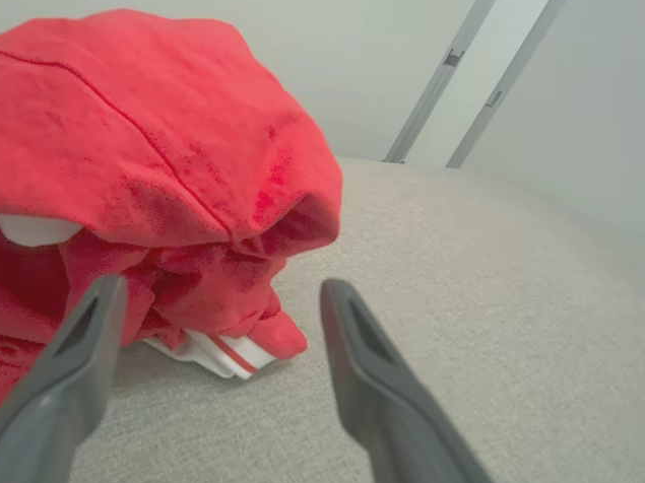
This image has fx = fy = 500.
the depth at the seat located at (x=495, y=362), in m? 0.343
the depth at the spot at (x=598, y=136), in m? 1.054
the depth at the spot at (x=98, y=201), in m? 0.128
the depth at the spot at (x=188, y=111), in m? 0.152
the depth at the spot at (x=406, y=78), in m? 1.163
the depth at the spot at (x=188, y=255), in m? 0.174
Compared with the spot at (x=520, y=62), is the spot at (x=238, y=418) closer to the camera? yes
